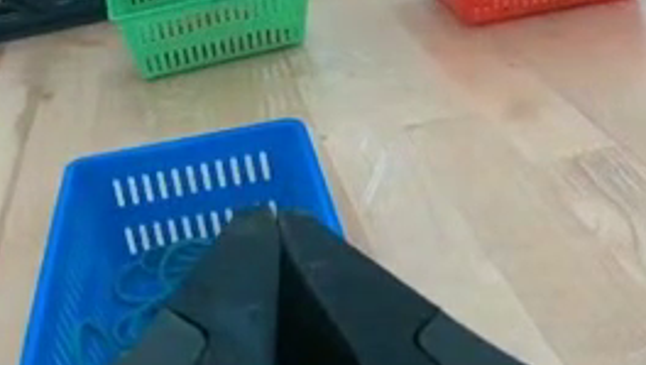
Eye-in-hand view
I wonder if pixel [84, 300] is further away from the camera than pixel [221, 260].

Yes

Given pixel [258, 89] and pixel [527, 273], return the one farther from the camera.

pixel [258, 89]

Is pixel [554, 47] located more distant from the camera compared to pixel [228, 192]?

Yes

